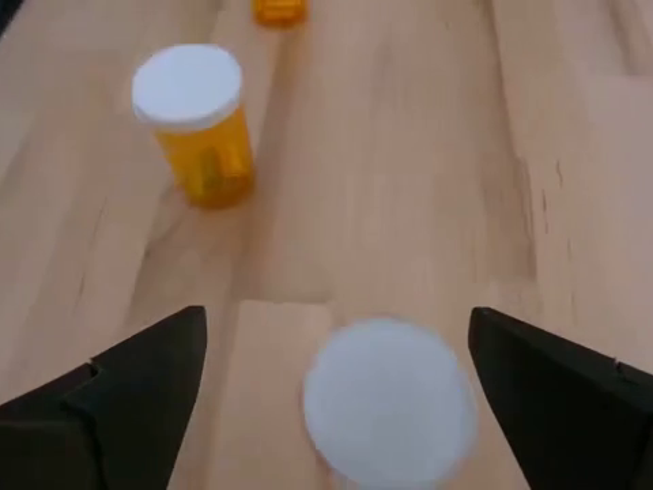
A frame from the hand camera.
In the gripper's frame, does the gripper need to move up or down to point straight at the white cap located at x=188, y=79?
up
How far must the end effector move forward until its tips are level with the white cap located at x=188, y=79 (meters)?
approx. 0.089 meters
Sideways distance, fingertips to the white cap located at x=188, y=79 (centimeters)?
left: 5.5 centimeters
